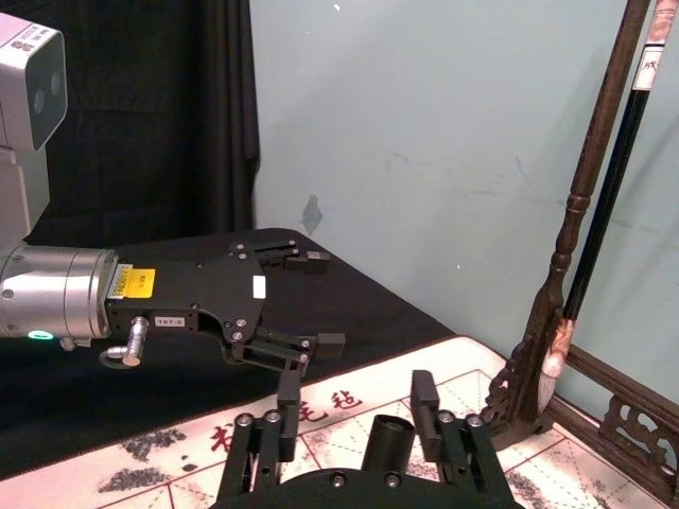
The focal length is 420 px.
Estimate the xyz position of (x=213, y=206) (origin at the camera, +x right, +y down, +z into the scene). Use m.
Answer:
(-0.280, -0.109, 0.916)

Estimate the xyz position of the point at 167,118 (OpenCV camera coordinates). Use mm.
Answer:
(-365, -288, 869)

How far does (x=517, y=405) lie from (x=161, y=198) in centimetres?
83.7

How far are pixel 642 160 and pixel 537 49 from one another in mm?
144

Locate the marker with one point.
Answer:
[392, 437]

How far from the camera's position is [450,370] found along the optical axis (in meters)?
0.418

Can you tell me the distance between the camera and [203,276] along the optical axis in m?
0.286

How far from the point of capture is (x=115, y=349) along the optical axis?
9.73 inches

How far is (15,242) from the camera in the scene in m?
0.227

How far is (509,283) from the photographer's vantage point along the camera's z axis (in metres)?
0.442

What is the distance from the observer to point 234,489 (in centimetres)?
11.8

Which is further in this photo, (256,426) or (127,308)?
(127,308)

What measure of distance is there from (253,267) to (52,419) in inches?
8.04

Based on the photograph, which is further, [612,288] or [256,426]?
[612,288]

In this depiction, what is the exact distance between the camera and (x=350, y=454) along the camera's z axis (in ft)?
1.060

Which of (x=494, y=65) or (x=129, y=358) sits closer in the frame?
(x=129, y=358)

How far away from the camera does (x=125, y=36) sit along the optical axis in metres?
0.779

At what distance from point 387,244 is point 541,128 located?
261mm
